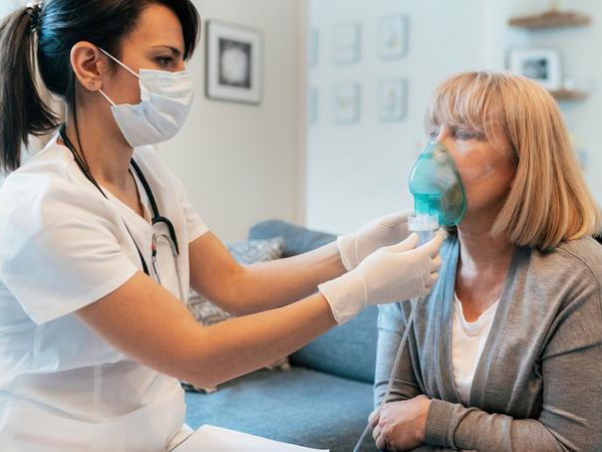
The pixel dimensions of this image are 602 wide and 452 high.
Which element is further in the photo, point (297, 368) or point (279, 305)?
point (297, 368)

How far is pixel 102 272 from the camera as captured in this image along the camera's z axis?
41.2 inches

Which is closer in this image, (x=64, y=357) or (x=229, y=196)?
(x=64, y=357)

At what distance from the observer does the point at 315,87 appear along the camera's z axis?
19.5ft

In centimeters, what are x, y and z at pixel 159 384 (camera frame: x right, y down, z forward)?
(-28, 31, 131)

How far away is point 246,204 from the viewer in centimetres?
355

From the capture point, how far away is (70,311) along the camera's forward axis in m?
1.04

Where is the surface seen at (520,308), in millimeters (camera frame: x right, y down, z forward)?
(424, 160, 1283)

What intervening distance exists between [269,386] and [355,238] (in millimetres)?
903

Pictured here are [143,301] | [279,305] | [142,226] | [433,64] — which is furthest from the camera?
[433,64]

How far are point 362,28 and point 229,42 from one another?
2499 millimetres

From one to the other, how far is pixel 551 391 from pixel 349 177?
4639 millimetres

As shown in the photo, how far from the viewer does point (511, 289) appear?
4.29ft

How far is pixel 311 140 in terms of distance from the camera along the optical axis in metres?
6.04

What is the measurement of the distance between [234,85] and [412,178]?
2.28 meters

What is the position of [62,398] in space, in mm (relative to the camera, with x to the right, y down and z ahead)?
(-414, 299, 1173)

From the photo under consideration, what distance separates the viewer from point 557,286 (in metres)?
1.25

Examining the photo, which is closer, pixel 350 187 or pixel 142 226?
pixel 142 226

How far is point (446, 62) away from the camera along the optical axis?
16.9 feet

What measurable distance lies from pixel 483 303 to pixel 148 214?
2.34 ft

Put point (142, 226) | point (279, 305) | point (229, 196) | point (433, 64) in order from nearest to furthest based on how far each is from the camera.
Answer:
point (142, 226), point (279, 305), point (229, 196), point (433, 64)

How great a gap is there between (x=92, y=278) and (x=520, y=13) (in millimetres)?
4548

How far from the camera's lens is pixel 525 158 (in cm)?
130
